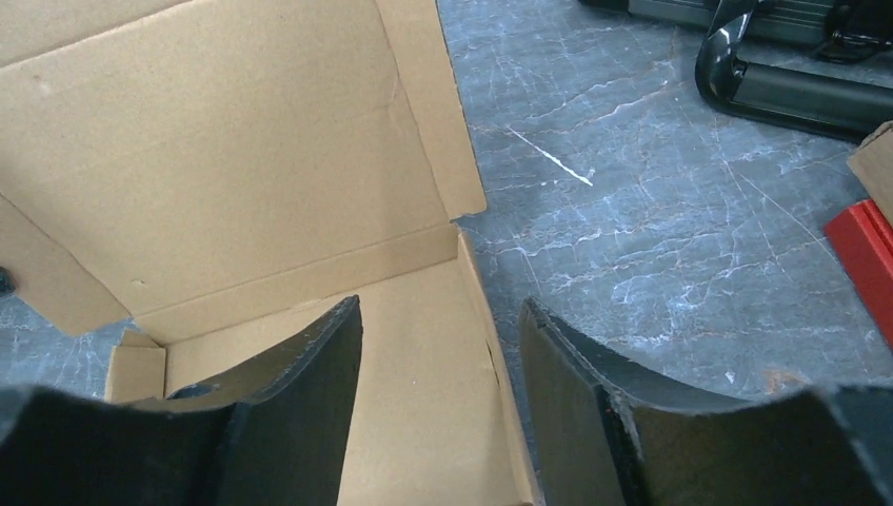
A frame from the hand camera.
Splitting the photo down the middle, which half would be wrong to throw away if the red block at (x=860, y=232) is needed, left or right?
[1] right
[2] left
[1]
If a conveyor moved the red block at (x=860, y=232) sideways until it reached the gripper, would it carry the red block at (x=860, y=232) right or left in the camera image?
[1] right
[2] left
[2]
